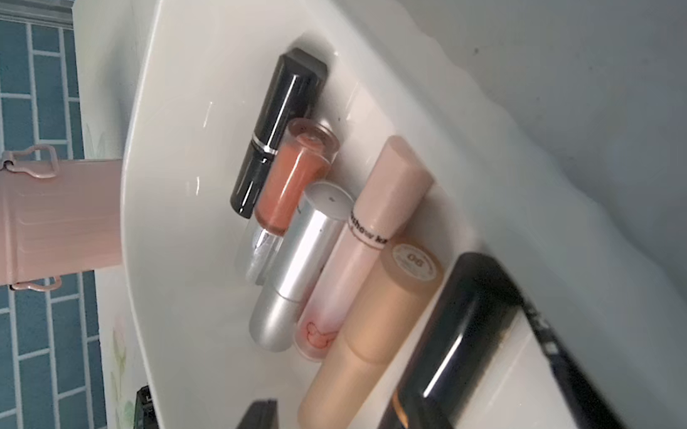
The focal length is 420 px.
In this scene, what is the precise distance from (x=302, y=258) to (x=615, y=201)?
4.08 inches

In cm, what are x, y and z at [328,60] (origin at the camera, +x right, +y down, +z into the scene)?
(-0.6, -5.9, 16.8)

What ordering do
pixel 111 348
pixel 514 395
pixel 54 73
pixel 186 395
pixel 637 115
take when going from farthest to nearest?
pixel 54 73
pixel 111 348
pixel 186 395
pixel 514 395
pixel 637 115

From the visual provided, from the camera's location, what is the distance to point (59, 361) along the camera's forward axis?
0.616 meters

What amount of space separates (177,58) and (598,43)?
13.3cm

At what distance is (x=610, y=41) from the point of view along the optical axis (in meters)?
0.100

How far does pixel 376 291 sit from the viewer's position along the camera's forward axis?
5.50 inches

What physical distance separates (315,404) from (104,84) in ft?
1.459

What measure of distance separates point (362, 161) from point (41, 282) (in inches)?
12.54

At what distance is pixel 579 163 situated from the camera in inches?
4.26

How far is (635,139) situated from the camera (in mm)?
99

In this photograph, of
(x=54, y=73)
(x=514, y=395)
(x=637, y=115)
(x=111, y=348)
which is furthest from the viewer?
(x=54, y=73)

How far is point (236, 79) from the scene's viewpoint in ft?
0.542

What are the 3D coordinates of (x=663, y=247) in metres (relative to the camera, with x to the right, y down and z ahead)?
(0.072, 0.006, 0.098)

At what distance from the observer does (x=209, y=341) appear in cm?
18.9

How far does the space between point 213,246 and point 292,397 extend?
7.5cm

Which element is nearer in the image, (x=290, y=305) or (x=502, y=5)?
(x=502, y=5)

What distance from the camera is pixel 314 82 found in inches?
6.31

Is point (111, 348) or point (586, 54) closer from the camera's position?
point (586, 54)

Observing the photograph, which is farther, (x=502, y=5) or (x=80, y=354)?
(x=80, y=354)

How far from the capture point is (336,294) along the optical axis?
0.518ft

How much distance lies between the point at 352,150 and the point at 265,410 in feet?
0.326

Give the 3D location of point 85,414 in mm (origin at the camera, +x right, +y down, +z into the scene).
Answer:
(-380, 271, 636)
